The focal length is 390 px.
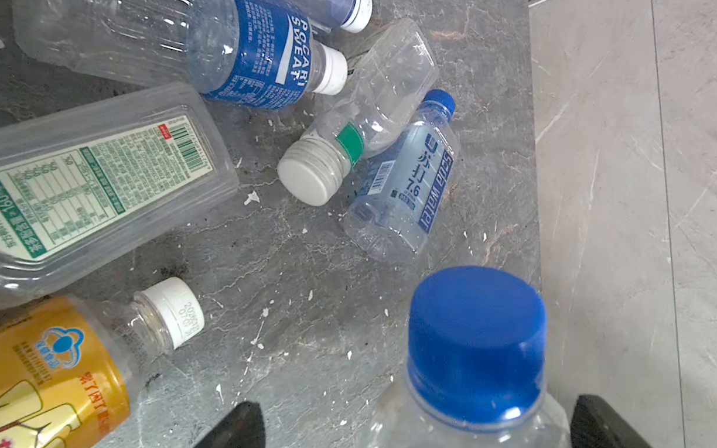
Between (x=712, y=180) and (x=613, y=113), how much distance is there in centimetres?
16.8

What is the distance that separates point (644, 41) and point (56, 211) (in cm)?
71.7

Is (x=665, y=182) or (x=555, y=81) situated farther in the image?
(x=555, y=81)

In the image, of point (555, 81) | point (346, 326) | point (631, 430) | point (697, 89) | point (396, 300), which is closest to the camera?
point (631, 430)

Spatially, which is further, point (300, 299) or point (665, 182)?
point (665, 182)

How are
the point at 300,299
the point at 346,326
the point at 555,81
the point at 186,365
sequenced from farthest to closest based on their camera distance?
the point at 555,81, the point at 346,326, the point at 300,299, the point at 186,365

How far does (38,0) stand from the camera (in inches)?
6.47

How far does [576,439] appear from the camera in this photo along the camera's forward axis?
0.09m

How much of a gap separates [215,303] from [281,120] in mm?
124

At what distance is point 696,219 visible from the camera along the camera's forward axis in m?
0.50

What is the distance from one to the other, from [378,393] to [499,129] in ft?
1.20

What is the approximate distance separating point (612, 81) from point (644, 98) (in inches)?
2.25

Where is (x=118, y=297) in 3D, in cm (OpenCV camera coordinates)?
(-12.1, 3.4, 22.8)

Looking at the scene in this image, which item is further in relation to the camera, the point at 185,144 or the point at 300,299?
the point at 300,299

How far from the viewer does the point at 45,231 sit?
0.525ft

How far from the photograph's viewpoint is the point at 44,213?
16.0 cm

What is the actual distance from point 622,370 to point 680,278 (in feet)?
0.54

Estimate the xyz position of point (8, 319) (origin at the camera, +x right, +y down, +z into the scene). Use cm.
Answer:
(-13.1, 3.3, 17.6)

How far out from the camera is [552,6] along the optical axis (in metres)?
0.64

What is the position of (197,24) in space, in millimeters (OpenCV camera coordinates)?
(-74, -89, 195)

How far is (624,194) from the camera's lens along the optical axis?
0.57 meters

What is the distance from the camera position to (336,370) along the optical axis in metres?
0.32

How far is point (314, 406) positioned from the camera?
0.31m
